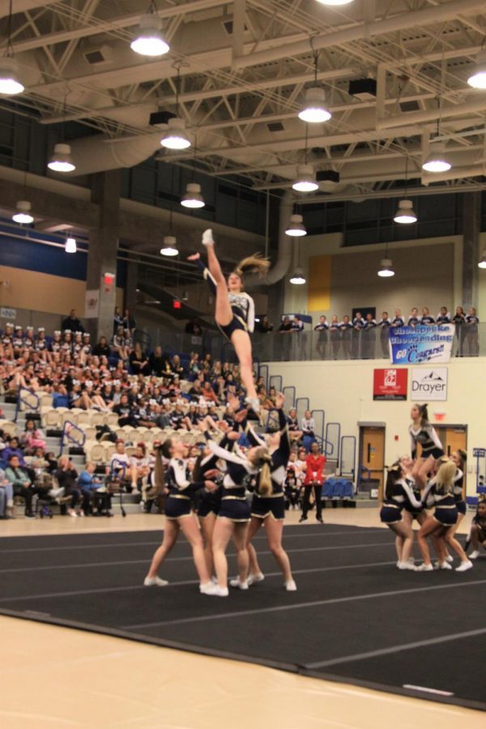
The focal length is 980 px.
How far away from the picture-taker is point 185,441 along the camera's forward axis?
91.2 feet

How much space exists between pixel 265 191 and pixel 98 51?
17189mm

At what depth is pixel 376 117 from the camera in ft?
81.8

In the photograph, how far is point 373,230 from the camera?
41.0 m

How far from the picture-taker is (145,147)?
29781 mm

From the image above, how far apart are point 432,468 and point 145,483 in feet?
38.6

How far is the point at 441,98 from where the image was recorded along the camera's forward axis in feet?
82.2

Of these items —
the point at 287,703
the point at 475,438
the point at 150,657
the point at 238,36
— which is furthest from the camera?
the point at 475,438

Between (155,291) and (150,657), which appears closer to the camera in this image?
(150,657)

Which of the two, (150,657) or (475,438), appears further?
(475,438)

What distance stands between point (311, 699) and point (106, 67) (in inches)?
811

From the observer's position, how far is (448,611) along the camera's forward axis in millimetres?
10531

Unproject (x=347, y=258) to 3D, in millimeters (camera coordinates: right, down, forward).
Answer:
(4434, -4469, 41312)

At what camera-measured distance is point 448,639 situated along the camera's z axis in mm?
8742

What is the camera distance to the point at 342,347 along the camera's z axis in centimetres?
3619

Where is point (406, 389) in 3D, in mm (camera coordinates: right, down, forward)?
(5689, 861, 34062)

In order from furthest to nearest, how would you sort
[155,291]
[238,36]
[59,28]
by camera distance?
[155,291] > [59,28] > [238,36]

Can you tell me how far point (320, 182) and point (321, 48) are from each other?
10423 millimetres

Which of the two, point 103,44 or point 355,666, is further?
point 103,44

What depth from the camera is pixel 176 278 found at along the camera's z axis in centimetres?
4369

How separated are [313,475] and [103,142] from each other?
539 inches

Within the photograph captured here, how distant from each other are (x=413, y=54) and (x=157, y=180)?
16774 mm

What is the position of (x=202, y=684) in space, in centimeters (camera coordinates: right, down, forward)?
(-27, 219, 667)
